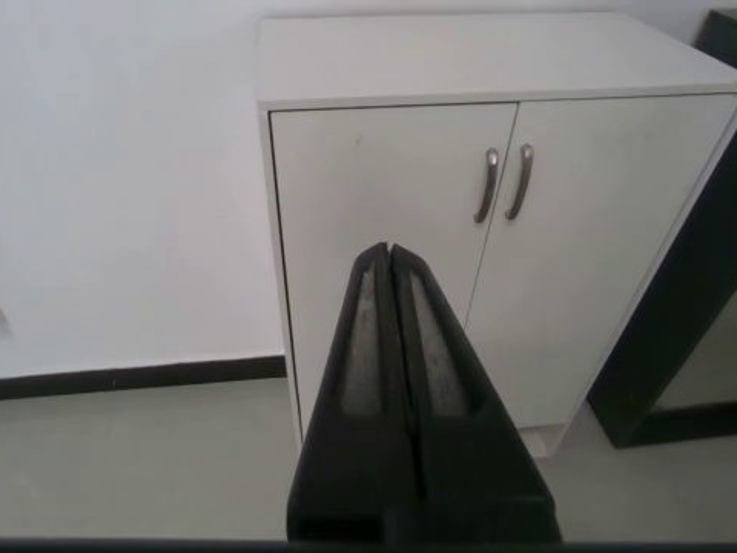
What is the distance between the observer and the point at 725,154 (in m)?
0.700

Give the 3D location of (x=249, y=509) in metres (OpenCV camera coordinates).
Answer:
(-0.212, 0.413, 0.878)

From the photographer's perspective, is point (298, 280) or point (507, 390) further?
point (507, 390)

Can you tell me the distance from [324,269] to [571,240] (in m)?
0.291

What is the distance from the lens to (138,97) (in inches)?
26.07

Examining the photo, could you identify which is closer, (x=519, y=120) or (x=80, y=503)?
(x=519, y=120)

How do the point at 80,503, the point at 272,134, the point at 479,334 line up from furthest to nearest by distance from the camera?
the point at 80,503 → the point at 479,334 → the point at 272,134

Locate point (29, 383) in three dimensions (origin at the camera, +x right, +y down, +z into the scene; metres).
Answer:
(-0.676, 0.213, 0.969)

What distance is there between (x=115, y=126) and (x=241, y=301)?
36.8 centimetres

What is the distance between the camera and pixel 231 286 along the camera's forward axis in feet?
2.939

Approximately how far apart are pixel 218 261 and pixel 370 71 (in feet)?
1.595

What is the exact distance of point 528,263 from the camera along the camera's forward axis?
0.609m

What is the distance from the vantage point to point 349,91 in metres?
0.438

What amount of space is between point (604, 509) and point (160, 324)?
34.61 inches

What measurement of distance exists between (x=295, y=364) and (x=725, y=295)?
1.982ft

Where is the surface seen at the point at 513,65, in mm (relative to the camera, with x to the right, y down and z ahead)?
(144, -210, 510)

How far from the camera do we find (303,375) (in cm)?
66.2

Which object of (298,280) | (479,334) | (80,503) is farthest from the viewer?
(80,503)

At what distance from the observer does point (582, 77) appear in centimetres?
49.2

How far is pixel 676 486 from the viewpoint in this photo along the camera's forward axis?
3.125 ft

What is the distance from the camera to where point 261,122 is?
16.61 inches

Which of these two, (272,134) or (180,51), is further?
(180,51)

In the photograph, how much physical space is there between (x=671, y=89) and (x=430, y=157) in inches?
9.33
